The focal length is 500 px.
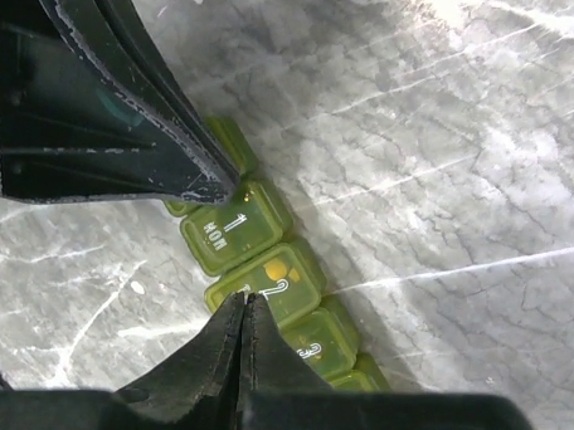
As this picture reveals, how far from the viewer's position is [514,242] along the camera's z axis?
0.620 feet

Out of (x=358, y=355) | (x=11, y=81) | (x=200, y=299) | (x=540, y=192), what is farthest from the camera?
(x=200, y=299)

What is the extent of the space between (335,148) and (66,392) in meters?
0.180

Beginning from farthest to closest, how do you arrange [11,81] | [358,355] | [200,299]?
[200,299] > [358,355] > [11,81]

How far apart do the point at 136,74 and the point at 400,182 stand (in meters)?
0.108

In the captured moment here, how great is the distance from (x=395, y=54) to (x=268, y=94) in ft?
0.174

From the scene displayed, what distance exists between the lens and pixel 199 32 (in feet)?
0.705

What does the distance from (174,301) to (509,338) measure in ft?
0.503

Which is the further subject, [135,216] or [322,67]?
[135,216]

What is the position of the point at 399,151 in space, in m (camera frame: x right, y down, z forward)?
(0.044, -0.025, 0.197)

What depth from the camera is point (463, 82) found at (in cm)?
18.5

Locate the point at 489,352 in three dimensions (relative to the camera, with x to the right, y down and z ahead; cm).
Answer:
(8.1, 5.6, 20.0)

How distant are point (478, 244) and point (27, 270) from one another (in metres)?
0.241

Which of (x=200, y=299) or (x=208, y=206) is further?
(x=200, y=299)

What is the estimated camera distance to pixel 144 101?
0.466ft

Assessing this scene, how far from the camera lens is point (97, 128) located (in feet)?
0.507

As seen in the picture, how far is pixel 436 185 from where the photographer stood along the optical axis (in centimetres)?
19.5

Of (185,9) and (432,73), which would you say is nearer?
(432,73)

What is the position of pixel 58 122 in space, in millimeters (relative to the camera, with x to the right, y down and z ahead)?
(-71, -29, 151)

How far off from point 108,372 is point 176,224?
10.3 cm

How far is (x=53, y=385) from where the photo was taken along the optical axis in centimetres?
28.9

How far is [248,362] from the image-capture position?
0.089 m

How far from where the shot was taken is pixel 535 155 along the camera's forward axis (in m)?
0.182
